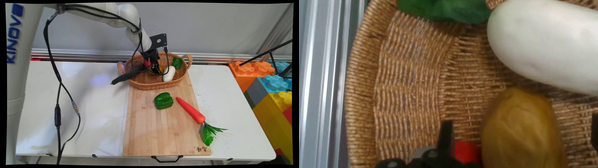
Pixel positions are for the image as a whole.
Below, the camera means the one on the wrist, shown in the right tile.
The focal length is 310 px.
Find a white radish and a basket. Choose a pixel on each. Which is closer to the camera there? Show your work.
White radish: at (556, 49), depth ≈ 20.2 cm
Basket: at (407, 84), depth ≈ 27.3 cm
Depths: 20.2 < 27.3
Closer: white radish
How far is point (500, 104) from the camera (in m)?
0.219
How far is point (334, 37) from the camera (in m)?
0.441
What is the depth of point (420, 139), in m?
0.268
